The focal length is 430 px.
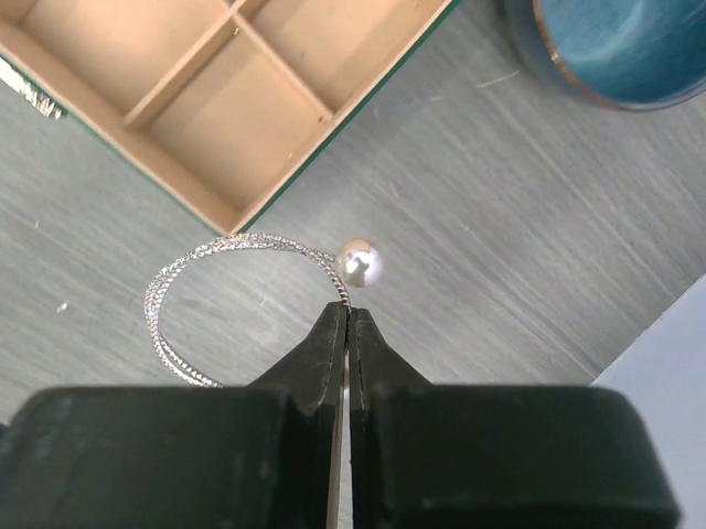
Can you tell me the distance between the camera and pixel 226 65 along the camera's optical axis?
24.1cm

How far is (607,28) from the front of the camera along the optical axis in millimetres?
264

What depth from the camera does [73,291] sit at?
0.885 ft

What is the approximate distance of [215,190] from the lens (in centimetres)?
26.0

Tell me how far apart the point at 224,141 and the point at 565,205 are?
234mm

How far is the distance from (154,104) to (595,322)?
0.343 metres

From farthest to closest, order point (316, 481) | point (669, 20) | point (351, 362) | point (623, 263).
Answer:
point (623, 263), point (669, 20), point (351, 362), point (316, 481)

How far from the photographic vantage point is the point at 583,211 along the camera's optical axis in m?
0.309

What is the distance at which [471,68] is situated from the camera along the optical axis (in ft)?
0.875

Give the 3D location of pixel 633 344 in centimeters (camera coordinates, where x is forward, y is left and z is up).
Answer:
(35.4, -23.1, -6.7)

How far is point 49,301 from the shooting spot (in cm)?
26.9

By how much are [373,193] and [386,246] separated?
3.7 cm

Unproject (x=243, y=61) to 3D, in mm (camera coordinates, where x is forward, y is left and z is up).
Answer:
(242, 63, 114)

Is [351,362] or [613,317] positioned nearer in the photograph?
[351,362]

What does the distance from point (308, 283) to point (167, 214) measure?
0.324 ft

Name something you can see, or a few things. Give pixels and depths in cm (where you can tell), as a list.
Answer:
- pearl (361,265)
- silver bracelet (248,238)
- jewelry box (210,121): 24.9 cm

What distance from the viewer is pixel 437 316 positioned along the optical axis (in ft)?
1.036

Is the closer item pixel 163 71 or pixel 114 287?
pixel 163 71
